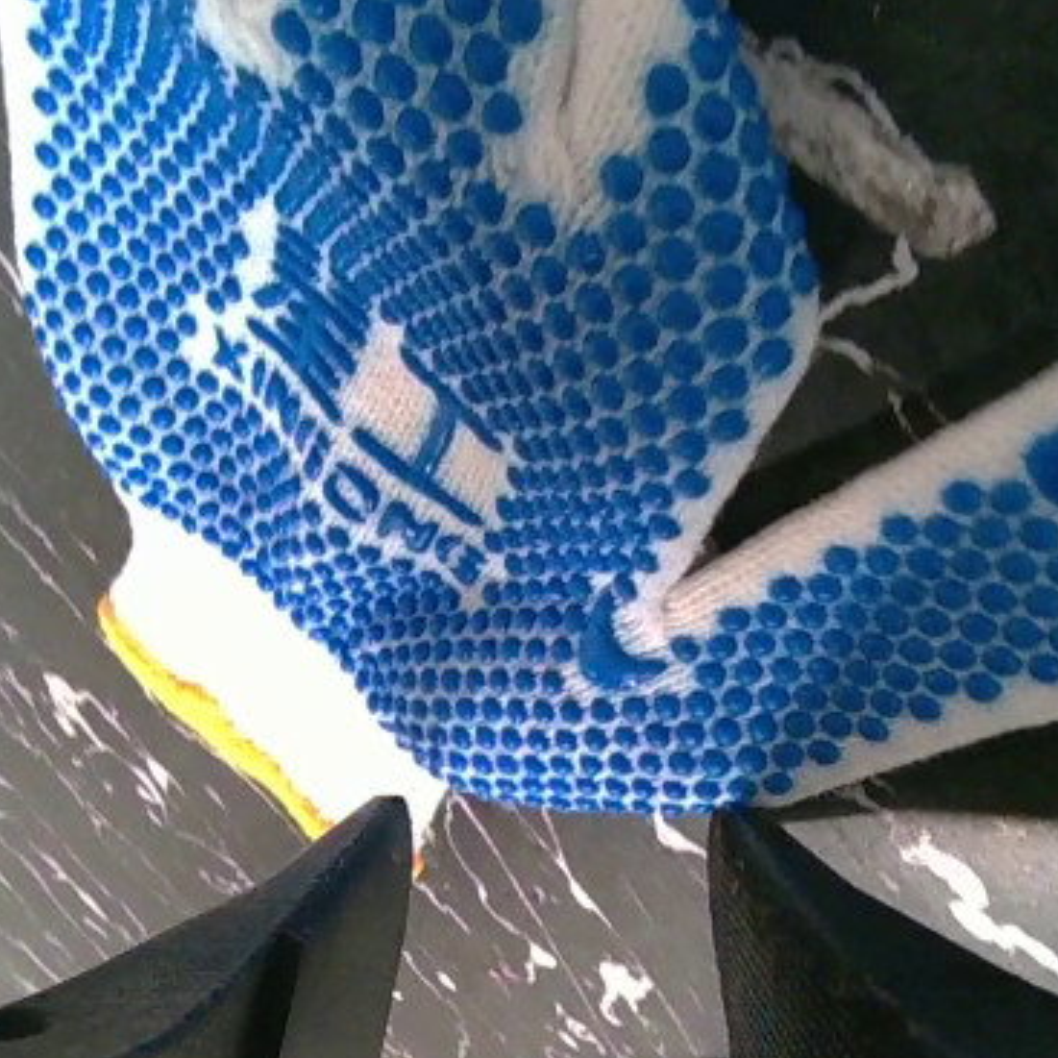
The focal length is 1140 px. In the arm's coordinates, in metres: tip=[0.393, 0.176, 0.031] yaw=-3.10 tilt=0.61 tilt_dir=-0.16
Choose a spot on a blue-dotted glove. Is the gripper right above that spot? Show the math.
Blue-dotted glove: at (419, 272)
Spot straight below the gripper: (559, 824)
Offset right in the image ~ -0.018 m
Offset up in the image ~ 0.070 m
Image right, in the arm's axes = (cos(yaw), sin(yaw)) = (cos(-3.10), sin(-3.10)) = (-0.999, -0.042)
Image up, in the arm's axes = (-sin(yaw), cos(yaw)) = (0.042, -0.999)
Move = offset right * image right + offset up * image up = -0.018 * (-0.999, -0.042) + 0.070 * (0.042, -0.999) = (0.021, -0.069) m
New position = tip + move = (0.393, 0.176) + (0.021, -0.069) = (0.414, 0.107) m
Length of the move = sqrt(0.021**2 + (-0.069)**2) = 0.072 m
Lined up (within 0.02 m)? 0.072 >= 0.02, so no
